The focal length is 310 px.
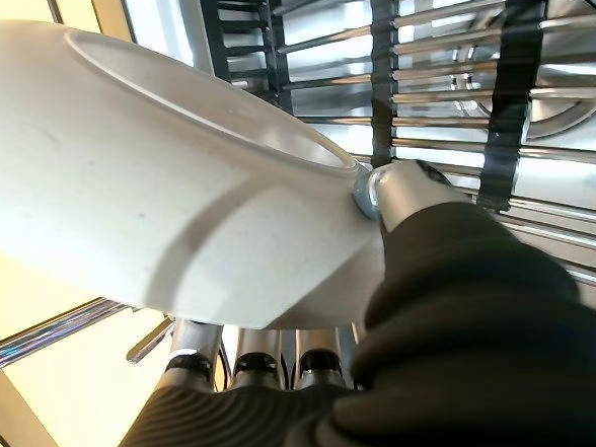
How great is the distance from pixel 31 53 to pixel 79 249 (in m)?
0.056

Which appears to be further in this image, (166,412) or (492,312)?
(166,412)

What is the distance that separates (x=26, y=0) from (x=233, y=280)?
0.365 m

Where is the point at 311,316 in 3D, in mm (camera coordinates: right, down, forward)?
(4, 27, 88)

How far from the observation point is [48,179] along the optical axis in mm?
69

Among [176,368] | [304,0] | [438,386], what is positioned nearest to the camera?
[438,386]

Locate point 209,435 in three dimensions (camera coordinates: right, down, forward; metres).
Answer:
(-0.018, 0.042, 0.061)

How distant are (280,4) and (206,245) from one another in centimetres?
25.1

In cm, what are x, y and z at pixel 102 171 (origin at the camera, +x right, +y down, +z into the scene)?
(-4.7, -1.2, 7.3)

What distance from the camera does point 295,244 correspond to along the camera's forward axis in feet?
0.284

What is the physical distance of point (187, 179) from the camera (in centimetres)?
7.8

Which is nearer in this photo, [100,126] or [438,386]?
[438,386]

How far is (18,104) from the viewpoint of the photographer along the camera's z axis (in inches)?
2.82

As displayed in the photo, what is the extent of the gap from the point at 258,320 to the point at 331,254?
0.091ft

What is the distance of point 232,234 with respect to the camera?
81 mm

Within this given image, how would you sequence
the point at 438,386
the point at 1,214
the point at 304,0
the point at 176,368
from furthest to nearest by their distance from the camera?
the point at 304,0, the point at 176,368, the point at 1,214, the point at 438,386

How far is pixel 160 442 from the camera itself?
0.061 meters

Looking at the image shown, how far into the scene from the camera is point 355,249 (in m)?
0.094

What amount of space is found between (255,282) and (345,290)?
1.05 inches

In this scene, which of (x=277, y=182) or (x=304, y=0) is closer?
(x=277, y=182)

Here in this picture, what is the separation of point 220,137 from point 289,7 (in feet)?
0.731

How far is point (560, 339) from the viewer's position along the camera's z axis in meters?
0.047

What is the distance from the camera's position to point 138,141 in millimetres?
76
